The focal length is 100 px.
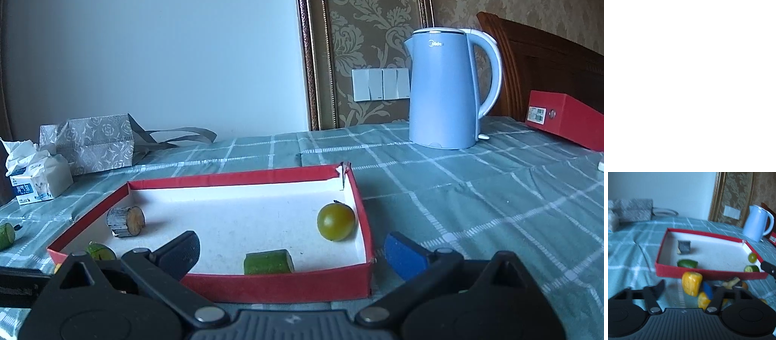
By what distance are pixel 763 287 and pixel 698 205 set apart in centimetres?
69.7

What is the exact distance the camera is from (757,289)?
197mm

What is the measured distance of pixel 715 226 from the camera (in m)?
0.565

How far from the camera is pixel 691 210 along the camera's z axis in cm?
69.9

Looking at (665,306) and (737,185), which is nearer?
(665,306)

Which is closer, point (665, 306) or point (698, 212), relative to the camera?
point (665, 306)

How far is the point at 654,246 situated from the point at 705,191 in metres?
0.634

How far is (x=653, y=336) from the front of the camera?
3.3cm

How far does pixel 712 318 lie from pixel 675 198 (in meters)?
0.752

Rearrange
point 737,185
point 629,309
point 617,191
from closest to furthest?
point 629,309
point 617,191
point 737,185

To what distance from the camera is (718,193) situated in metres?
0.610

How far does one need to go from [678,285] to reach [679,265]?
4.0 centimetres

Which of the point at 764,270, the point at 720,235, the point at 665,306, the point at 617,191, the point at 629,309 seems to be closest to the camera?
the point at 629,309

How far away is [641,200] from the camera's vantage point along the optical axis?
0.369m

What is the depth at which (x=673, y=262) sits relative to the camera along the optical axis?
223mm

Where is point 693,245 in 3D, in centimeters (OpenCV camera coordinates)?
(0.3, -3.4, 30.2)

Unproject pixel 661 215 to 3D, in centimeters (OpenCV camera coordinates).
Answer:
(-19.2, -26.4, 57.3)

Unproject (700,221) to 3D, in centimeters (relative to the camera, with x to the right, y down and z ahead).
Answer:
(5.3, -21.7, 58.2)

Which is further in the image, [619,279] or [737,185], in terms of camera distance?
[737,185]

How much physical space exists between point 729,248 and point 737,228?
0.422 meters

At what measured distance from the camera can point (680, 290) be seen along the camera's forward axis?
0.548 feet

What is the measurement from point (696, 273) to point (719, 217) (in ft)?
2.343

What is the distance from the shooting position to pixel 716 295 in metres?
0.081
